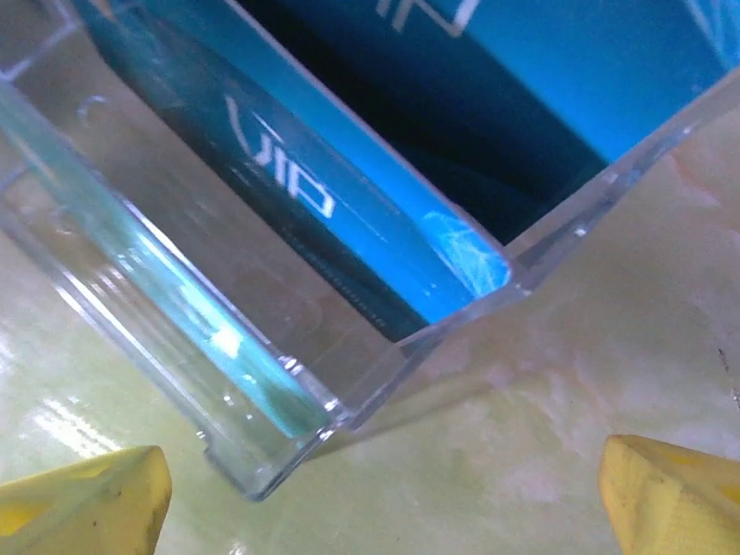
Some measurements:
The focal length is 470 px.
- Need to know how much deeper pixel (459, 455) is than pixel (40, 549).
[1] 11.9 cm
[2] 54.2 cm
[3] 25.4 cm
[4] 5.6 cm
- [4] 5.6 cm
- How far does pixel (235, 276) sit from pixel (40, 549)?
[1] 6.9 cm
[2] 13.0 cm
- [1] 6.9 cm
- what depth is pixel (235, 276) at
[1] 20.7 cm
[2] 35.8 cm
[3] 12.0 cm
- [3] 12.0 cm
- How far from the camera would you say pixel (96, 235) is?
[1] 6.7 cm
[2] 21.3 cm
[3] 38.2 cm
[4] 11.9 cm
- [4] 11.9 cm
